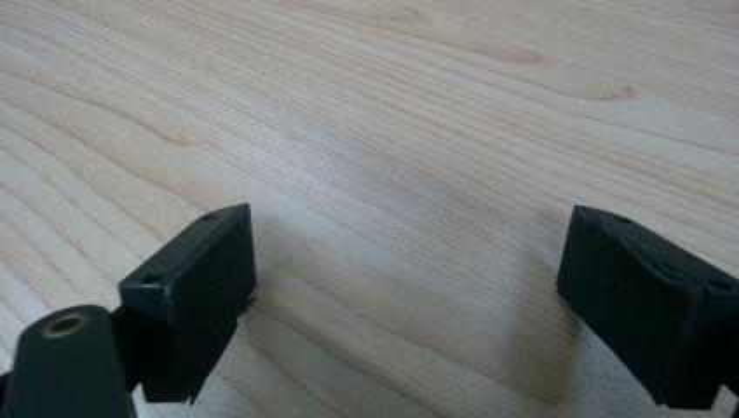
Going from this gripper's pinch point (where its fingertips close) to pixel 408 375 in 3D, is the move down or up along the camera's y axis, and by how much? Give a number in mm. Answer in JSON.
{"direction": "down", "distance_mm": 32}

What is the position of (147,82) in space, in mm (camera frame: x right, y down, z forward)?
(-80, -46, 136)

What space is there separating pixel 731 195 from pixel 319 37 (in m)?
0.145

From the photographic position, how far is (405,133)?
124mm

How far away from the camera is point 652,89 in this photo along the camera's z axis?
13.1 centimetres

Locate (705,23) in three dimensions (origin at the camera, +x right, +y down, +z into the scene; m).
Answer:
(0.130, -0.072, 0.146)

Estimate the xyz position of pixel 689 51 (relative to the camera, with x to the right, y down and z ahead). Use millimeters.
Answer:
(119, -59, 139)

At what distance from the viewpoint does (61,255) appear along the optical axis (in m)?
0.106

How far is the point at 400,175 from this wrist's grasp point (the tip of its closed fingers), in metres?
0.019

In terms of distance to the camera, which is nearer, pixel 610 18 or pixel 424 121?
pixel 424 121

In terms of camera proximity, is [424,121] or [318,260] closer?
[318,260]

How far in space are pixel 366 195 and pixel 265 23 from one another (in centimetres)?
8.9

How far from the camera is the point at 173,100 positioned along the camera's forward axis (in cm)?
13.2

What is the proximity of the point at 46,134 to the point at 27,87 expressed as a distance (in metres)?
0.027

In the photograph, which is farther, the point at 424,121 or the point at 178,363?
the point at 424,121

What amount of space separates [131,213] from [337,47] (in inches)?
3.59

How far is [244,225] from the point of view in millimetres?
85

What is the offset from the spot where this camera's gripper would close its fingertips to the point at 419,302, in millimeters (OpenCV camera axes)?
(4, 16, -14)

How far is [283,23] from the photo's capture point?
0.150 m

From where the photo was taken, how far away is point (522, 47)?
0.141 meters

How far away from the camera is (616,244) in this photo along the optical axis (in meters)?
0.072

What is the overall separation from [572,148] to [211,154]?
4.55 inches

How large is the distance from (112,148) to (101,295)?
50 millimetres

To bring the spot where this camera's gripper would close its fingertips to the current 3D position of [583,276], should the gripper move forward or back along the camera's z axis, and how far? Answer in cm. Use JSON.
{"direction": "back", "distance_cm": 3.1}

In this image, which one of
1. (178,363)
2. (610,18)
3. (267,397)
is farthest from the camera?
(610,18)

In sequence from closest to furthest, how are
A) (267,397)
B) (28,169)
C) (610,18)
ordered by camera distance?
(267,397) < (28,169) < (610,18)

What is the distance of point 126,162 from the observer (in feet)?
0.395
